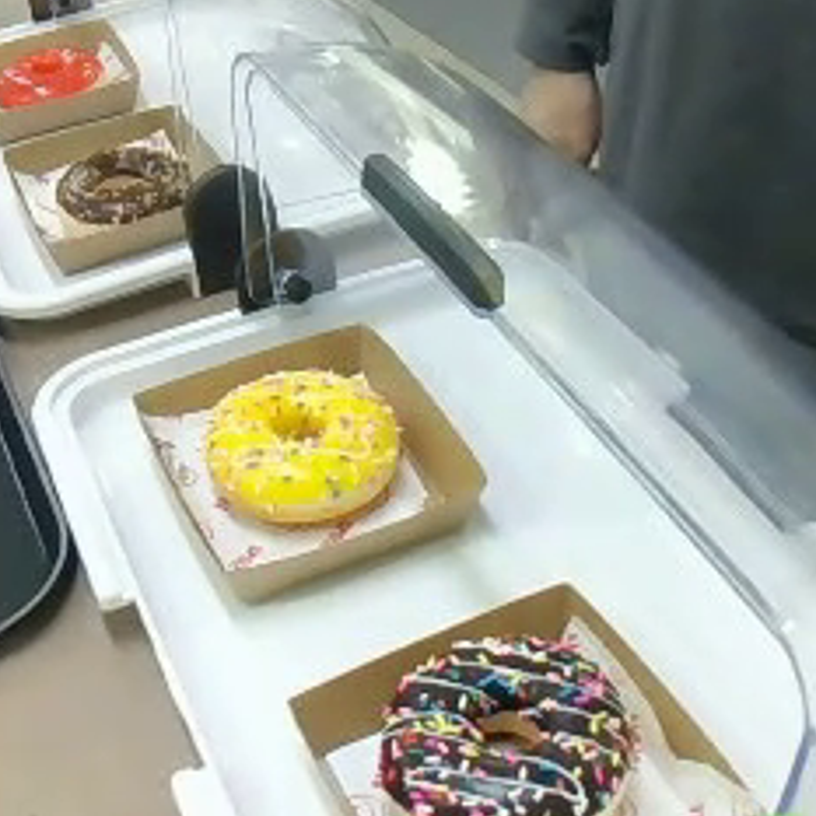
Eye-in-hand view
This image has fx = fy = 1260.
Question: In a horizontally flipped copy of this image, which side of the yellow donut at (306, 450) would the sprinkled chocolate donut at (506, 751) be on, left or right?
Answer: Left.

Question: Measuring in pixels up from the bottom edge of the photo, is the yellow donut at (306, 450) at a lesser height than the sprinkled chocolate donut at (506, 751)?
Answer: No.

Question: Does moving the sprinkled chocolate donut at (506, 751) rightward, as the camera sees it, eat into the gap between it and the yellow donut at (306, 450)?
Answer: No.

